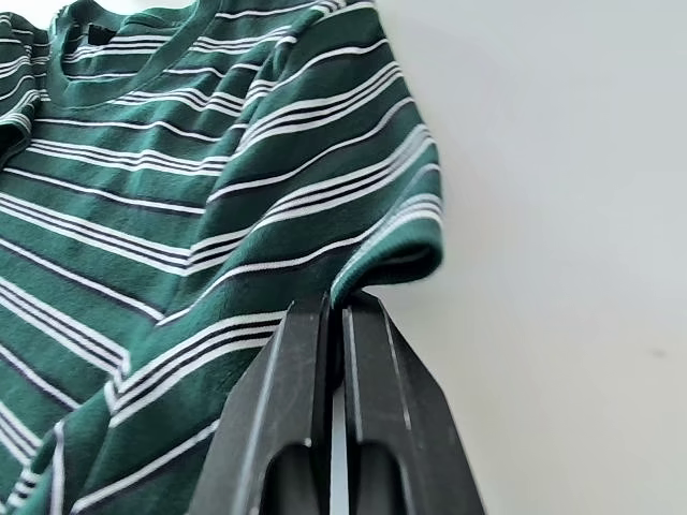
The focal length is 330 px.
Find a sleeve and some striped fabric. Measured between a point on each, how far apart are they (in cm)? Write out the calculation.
Sleeve: pixel (337, 140), depth: about 11.8 cm
Striped fabric: pixel (268, 204), depth: about 11.3 cm
Difference in the image plane: about 3.4 cm
Depth difference = 11.8 - 11.3 = 0.5 cm
Distance = sqrt(difference in the image plane^2 + depth difference^2) = sqrt(3.4^2 + 0.5^2) = 3.4 cm
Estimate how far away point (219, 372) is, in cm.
8.5
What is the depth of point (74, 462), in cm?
8.1
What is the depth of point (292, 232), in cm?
10.0
